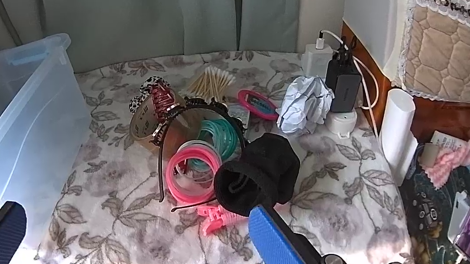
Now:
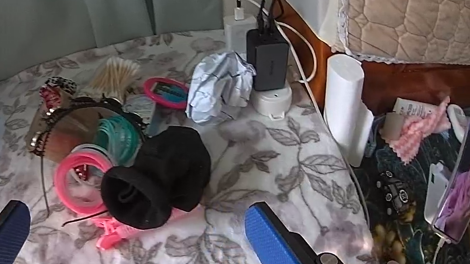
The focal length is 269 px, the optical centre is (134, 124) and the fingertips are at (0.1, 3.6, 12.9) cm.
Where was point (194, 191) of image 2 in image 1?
[289, 188]
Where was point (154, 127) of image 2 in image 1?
[248, 133]
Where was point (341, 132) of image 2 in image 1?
[392, 153]
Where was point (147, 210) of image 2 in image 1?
[253, 200]
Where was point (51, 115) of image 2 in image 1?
[171, 110]
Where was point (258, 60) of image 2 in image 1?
[338, 86]
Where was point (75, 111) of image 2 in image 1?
[188, 109]
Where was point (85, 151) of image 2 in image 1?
[197, 146]
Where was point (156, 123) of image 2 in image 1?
[249, 129]
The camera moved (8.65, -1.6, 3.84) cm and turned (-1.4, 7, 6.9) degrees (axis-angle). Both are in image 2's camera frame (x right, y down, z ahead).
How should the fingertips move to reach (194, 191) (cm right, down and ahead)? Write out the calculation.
Same point in image 1: (289, 188)
Lens distortion: too large to triangulate
Depth ≈ 21.9 cm
Right of the camera ≈ 5.1 cm
Down from the camera ≈ 5.6 cm
Offset = (right, down, depth) - fingertips = (5.1, 5.6, 21.9) - (0.1, 3.6, 12.9) = (5.0, 2.0, 9.0) cm
Is that point where the fingertips would close? no
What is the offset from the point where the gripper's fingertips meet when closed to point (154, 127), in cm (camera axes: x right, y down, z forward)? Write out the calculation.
Same point in image 1: (248, 133)
Lens distortion: too large to triangulate
Depth ≈ 31.9 cm
Right of the camera = (x - centre x) * depth / focal length = (154 - 134) * 31.9 / 269 = 2.4 cm
Down from the camera = (y - centre y) * depth / focal length = (127 - 124) * 31.9 / 269 = 0.4 cm
Offset = (right, down, depth) - fingertips = (2.4, 0.4, 31.9) - (0.1, 3.6, 12.9) = (2.3, -3.2, 19.0) cm
Is that point where the fingertips would close? no
